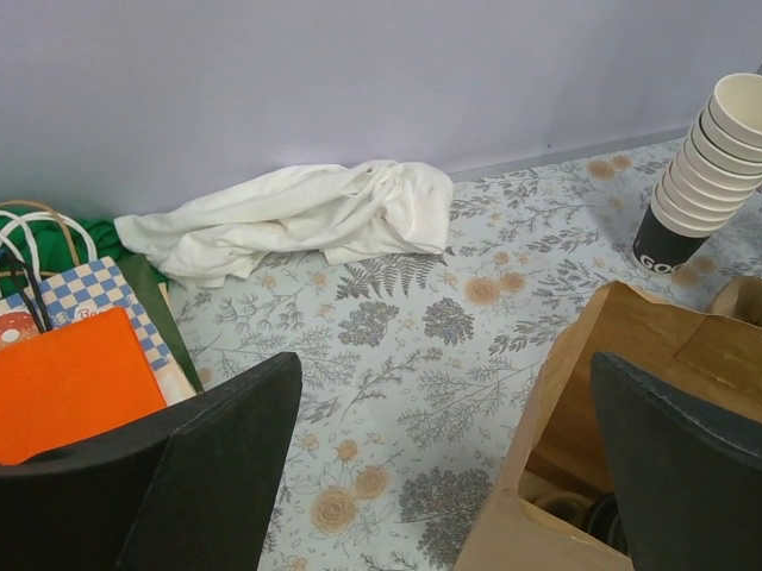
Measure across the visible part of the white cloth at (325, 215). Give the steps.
Actual size ≈ 38.5 cm
Endpoints: (125, 246), (451, 197)
Size in pixels = √((451 - 125)² + (246 - 197)²) = 330 px
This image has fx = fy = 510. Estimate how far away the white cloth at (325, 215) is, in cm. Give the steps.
Distance from the camera = focal length × actual size / size in pixels = 510 × 38.5 / 330 = 59.5 cm
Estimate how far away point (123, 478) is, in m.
0.068
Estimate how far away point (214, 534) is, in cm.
9.4
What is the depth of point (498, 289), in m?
0.620
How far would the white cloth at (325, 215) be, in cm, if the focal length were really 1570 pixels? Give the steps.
Distance from the camera = focal length × actual size / size in pixels = 1570 × 38.5 / 330 = 183.2 cm
